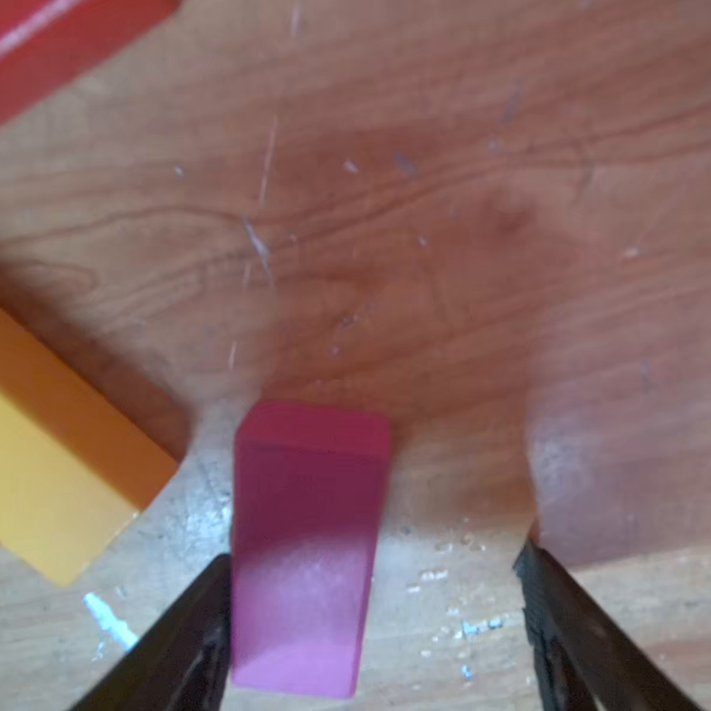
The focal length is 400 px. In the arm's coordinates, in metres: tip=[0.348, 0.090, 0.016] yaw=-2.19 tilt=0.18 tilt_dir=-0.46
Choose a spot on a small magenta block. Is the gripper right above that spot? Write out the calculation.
Small magenta block: at (306, 541)
Going straight down, the gripper lands at: (384, 558)
Error right in the picture: about -0.016 m
Error up in the picture: about 0.018 m
Picture right, in the arm's axes = (cos(yaw), sin(yaw)) = (cos(-2.19), sin(-2.19)) = (-0.580, -0.814)
Picture up, in the arm's axes = (-sin(yaw), cos(yaw)) = (0.814, -0.580)
Move = error right * picture right + error up * picture up = -0.016 * (-0.580, -0.814) + 0.018 * (0.814, -0.580) = (0.024, 0.003) m
Goal = tip + move = (0.348, 0.090) + (0.024, 0.003) = (0.372, 0.093) m
Length of the move = sqrt(0.024^2 + 0.003^2) = 0.024 m
Lined up (within 0.02 m)? 0.024 >= 0.02, so no
